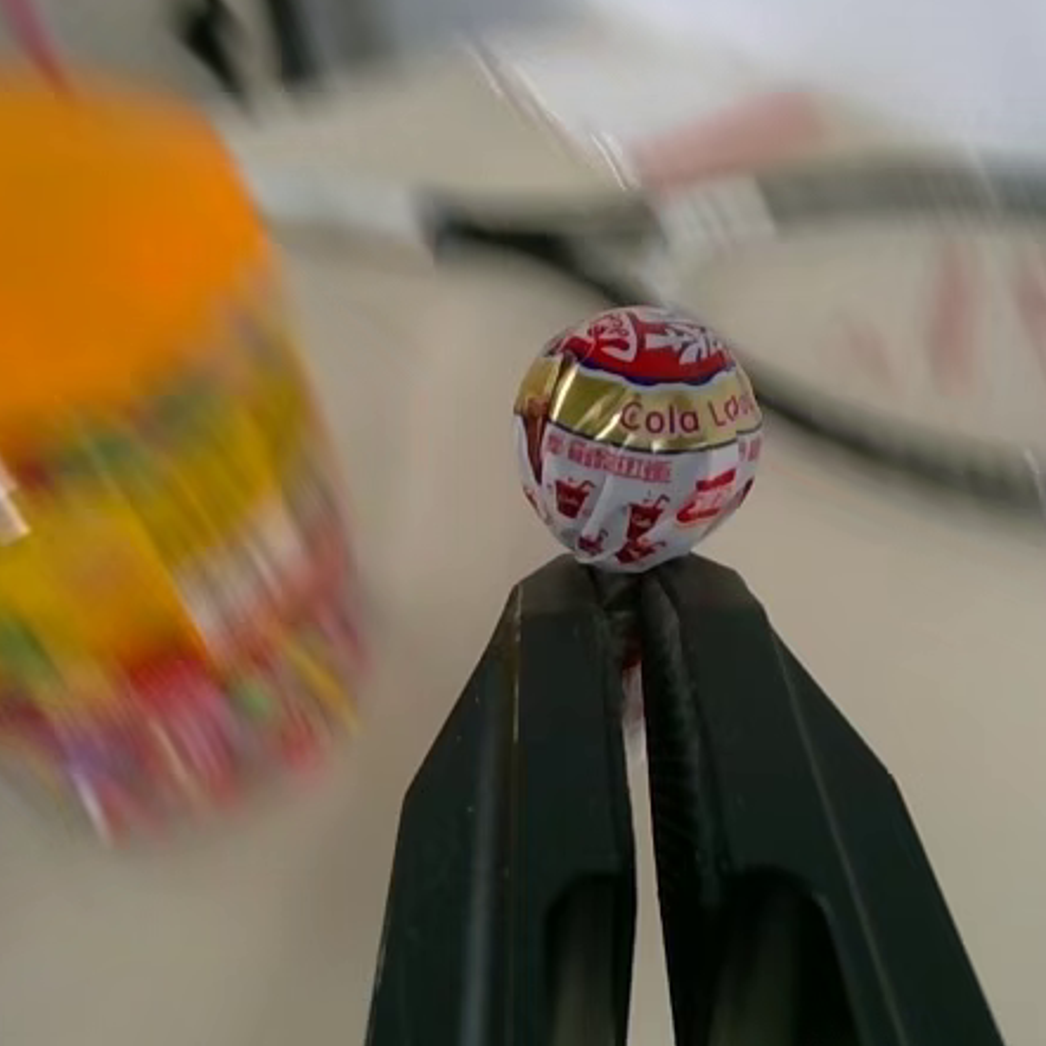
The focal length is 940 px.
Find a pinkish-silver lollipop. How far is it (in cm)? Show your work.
Position in the image: (637, 436)
Edge pixels: (580, 325), (692, 550)
Size in the image = sqrt((692 - 580)^2 + (550 - 325)^2) = 251 px
Physical size ≈ 2.4 cm
Distance from the camera = focal length * physical size / size in the image = 940 * 2.4 / 251 = 9.0 cm
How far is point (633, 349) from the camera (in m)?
0.09
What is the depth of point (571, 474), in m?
0.09
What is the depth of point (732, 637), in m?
0.08
